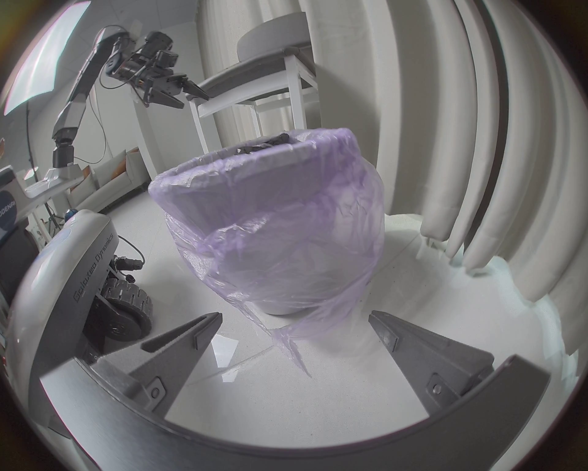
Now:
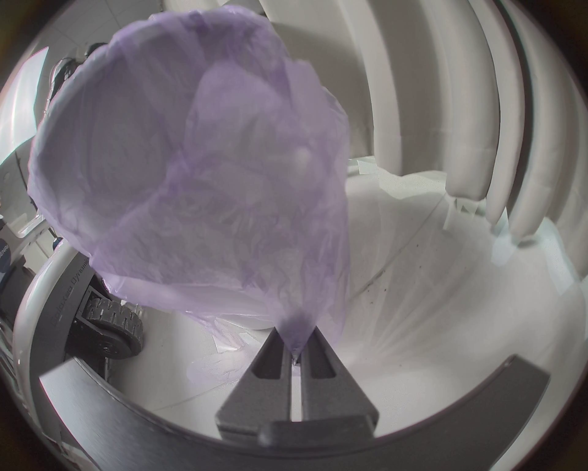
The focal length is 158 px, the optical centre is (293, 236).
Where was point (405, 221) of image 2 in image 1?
[387, 249]
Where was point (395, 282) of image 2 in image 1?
[377, 289]
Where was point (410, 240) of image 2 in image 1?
[389, 263]
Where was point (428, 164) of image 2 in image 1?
[410, 209]
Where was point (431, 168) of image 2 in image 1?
[412, 212]
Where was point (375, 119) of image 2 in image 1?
[378, 169]
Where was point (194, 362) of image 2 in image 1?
[215, 344]
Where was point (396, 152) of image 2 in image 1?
[388, 198]
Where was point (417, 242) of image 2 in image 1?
[394, 265]
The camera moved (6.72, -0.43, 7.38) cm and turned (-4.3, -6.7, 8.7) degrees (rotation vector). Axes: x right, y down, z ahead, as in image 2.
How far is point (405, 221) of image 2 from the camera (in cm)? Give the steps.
In image 1: (387, 249)
Lens distortion: too large to triangulate
Estimated depth ≈ 21.9 cm
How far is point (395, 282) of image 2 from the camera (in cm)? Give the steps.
In image 1: (377, 289)
Lens distortion: too large to triangulate
Estimated depth ≈ 16.4 cm
